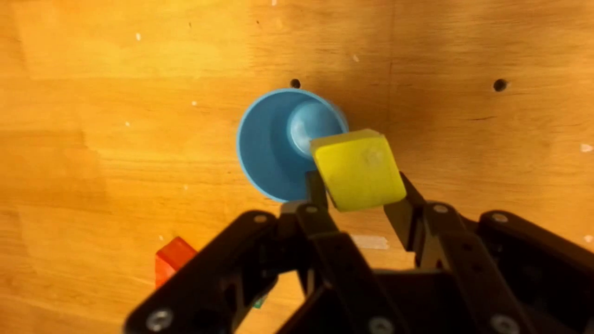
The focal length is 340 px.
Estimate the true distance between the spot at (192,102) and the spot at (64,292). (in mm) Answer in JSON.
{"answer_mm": 327}

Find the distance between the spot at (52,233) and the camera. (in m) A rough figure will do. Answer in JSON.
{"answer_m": 0.42}

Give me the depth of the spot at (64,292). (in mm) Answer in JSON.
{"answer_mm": 445}

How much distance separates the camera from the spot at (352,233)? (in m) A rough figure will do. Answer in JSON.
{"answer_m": 0.31}

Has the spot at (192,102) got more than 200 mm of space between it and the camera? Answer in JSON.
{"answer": true}

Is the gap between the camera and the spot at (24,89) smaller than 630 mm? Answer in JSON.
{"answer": true}

